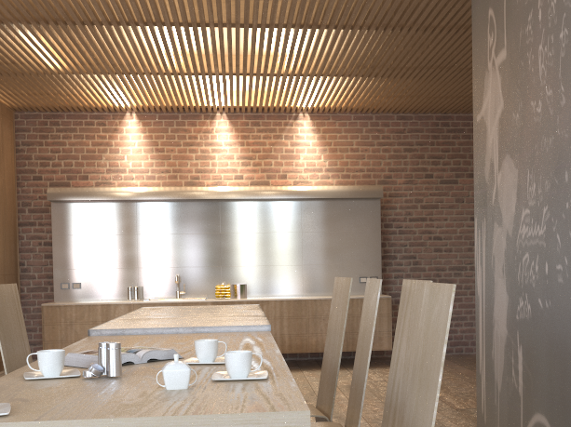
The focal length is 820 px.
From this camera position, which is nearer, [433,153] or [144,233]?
[144,233]

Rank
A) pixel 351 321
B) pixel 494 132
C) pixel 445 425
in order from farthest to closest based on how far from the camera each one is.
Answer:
pixel 351 321, pixel 445 425, pixel 494 132

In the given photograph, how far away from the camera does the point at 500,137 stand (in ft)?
16.3

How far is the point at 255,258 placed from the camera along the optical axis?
1033 cm

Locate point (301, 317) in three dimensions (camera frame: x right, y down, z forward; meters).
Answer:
(0.19, 1.24, 9.66)

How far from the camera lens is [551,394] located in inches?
161

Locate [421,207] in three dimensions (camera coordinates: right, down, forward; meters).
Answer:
(1.83, -0.07, 10.93)

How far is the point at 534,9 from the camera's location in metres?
4.41

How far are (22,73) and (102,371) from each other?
654 centimetres

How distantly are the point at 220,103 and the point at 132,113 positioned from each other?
1264 mm

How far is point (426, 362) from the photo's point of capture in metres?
2.44

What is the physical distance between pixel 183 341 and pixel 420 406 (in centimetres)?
188

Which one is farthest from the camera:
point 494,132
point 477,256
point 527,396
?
point 477,256

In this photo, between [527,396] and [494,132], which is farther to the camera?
[494,132]

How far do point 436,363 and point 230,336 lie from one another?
214 cm

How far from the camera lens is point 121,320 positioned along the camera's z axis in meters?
5.31

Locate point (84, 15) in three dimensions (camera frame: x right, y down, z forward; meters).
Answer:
(-1.58, -1.55, 6.75)

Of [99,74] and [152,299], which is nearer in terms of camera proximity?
[99,74]

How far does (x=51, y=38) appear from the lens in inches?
296

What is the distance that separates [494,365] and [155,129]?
22.3 ft

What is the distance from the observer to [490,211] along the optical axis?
16.9 ft

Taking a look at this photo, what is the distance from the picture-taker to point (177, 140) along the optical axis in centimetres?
1080

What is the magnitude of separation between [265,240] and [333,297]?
625cm
